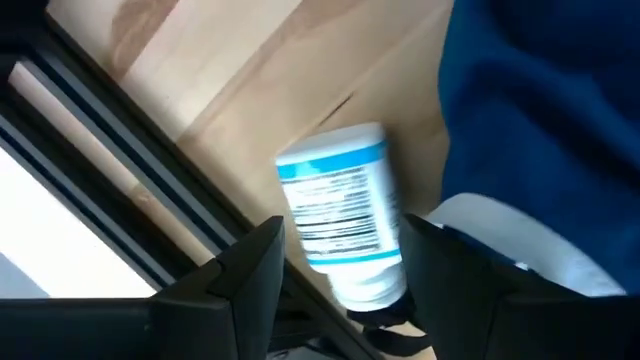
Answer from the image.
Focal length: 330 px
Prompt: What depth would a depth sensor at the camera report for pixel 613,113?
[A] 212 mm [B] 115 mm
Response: [B] 115 mm

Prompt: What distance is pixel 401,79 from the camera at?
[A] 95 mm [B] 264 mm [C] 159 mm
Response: [C] 159 mm

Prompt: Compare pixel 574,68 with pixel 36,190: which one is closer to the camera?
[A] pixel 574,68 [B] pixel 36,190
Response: [A] pixel 574,68

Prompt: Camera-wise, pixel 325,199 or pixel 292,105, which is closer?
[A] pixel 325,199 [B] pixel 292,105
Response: [A] pixel 325,199

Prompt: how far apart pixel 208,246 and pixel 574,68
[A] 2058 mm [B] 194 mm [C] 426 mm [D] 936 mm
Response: [B] 194 mm

